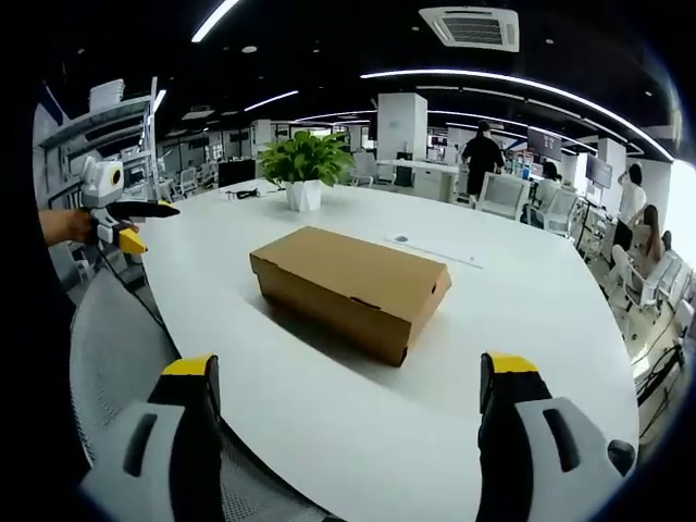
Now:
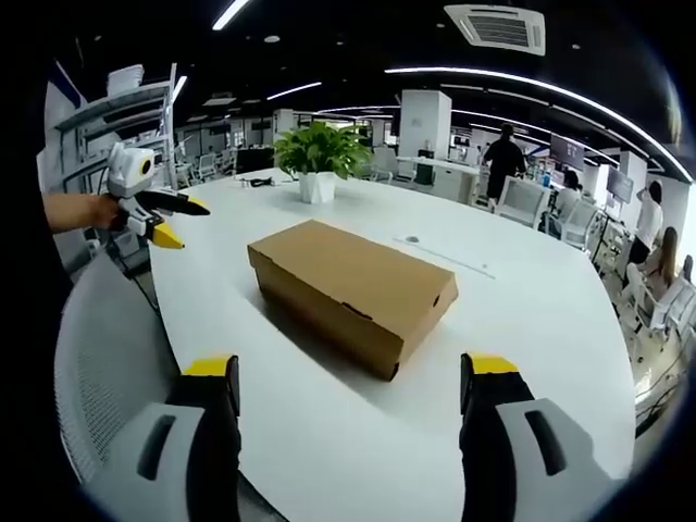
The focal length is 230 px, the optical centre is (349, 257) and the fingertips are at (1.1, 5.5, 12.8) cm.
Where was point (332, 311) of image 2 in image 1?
[340, 306]
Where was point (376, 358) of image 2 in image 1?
[385, 345]
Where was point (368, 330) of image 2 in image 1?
[376, 319]
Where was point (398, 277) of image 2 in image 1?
[397, 271]
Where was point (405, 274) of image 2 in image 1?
[403, 268]
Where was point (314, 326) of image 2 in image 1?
[322, 323]
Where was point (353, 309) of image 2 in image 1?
[362, 302]
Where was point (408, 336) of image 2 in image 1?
[414, 320]
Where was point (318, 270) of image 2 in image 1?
[323, 270]
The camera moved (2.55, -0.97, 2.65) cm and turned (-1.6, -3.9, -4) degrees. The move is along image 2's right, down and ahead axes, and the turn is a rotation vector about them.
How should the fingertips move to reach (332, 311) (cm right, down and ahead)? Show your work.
Match in image 1: (340, 306)
Lens distortion: small
Without the rotation = (340, 306) rotated by (1.6, 3.9, 4) degrees = (353, 299)
Shift in x = 353 − 332 = 21 px
Pixels from centre = 353 − 349 = 4 px
Depth = (focal length × move right − pixels from centre × move ahead) ÷ shift = (230 × 2.55 − 4 × 2.65) ÷ 21 = (586.5 − 10.6) ÷ 21 = 575.9 ÷ 21 = 27.4 cm
Right of the camera = (x − centre x) × depth ÷ focal length = (332 − 349) × 27.4 ÷ 230 = -2.0 cm
Down from the camera = (y − centre y) × depth ÷ focal length = (311 − 257) × 27.4 ÷ 230 = 6.4 cm
Offset = (right, down, depth) − fingertips = (-2.0, 6.4, 27.4) − (1.1, 5.5, 12.8) = (-3.1, 0.9, 14.6) cm
Is that point where the fingertips would close? no
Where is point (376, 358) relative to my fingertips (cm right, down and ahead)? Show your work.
Match in image 1: (385, 345)
Lens distortion: small
Without the rotation = (385, 345) rotated by (1.6, 3.9, 4) degrees = (395, 342)
Shift in x = 395 − 376 = 19 px
Pixels from centre = 395 − 349 = 46 px
Depth = (focal length × move right − pixels from centre × move ahead) ÷ shift = (230 × 2.55 − 46 × 2.65) ÷ 19 = (586.5 − 121.9) ÷ 19 = 464.6 ÷ 19 = 24.5 cm
Right of the camera ≈ 3.1 cm
Down from the camera ≈ 11.5 cm
Offset = (right, down, depth) − fingertips = (3.1, 11.5, 24.5) − (1.1, 5.5, 12.8) = (2.0, 6.0, 11.7) cm
Is that point where the fingertips would close? no
